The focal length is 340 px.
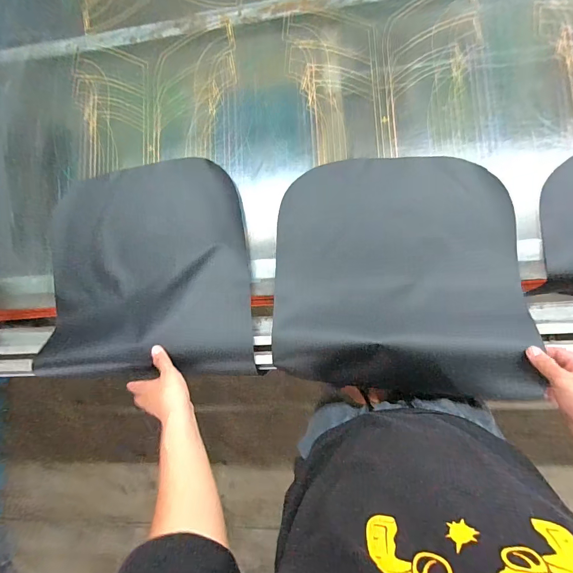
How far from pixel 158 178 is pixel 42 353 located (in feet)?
1.387

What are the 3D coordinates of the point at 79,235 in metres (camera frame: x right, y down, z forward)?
(-0.438, -0.109, 0.717)

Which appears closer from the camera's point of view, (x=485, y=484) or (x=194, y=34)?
(x=485, y=484)

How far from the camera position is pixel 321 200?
2.133 feet

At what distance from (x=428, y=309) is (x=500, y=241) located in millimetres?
163

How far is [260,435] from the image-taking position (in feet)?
4.117

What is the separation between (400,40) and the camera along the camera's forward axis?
2.152ft

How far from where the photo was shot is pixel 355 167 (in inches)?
25.75

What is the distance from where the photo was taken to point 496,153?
61.7 centimetres

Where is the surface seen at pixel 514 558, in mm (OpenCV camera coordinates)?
(150, 179, 223)

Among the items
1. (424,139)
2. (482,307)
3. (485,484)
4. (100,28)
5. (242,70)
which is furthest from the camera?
(100,28)

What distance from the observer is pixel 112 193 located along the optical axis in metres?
0.726

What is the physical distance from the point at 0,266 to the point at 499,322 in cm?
101.9

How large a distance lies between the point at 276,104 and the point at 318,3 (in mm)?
232

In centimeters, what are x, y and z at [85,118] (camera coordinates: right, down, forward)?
(-44.6, -37.3, 75.3)

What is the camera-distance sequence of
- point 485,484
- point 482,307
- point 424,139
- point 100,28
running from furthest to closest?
1. point 100,28
2. point 424,139
3. point 482,307
4. point 485,484

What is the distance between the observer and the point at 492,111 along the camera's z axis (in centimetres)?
62.5

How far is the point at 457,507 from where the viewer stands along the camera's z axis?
27.2 cm

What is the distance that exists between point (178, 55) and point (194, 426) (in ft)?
2.441

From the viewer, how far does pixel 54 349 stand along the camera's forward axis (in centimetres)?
67.9

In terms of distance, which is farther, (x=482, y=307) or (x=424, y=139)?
(x=424, y=139)

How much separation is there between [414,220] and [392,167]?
11.2 cm
